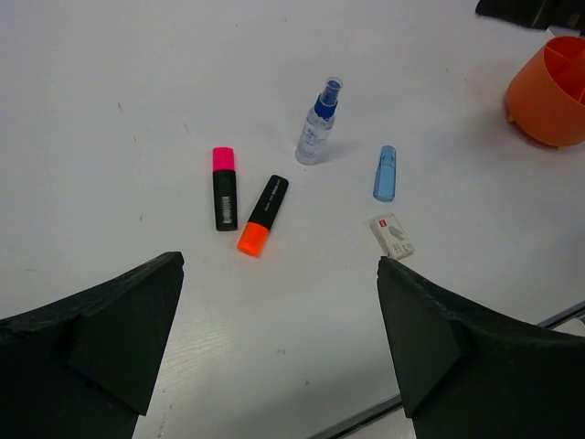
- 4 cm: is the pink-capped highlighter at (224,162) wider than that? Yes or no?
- no
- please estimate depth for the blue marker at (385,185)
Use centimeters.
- Around 46 cm.
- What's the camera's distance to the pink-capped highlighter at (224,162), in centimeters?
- Estimated at 43 cm.
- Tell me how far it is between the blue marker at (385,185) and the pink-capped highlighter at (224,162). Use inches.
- Roughly 8 in.
